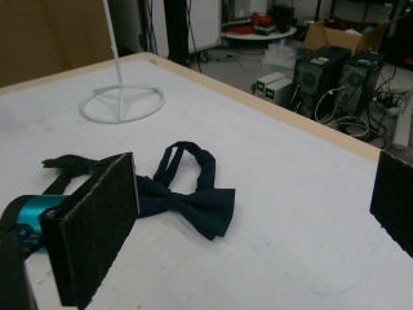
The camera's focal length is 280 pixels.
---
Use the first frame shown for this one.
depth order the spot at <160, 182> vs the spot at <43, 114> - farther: the spot at <43, 114>
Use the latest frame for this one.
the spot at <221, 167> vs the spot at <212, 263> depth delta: 0.102 m
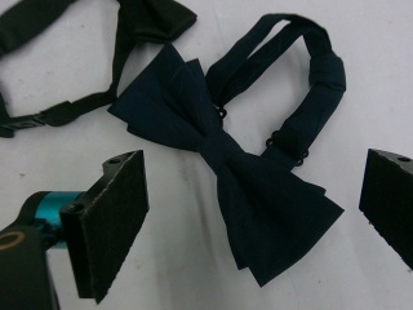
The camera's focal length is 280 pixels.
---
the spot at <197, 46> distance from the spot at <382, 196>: 0.131 m
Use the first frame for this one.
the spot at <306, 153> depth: 0.362 m
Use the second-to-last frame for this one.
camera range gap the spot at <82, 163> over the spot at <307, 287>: 0.112 m
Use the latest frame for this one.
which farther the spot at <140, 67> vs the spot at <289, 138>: the spot at <140, 67>
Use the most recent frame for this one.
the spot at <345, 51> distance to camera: 0.172 m
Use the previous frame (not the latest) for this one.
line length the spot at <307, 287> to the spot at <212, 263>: 0.081 m
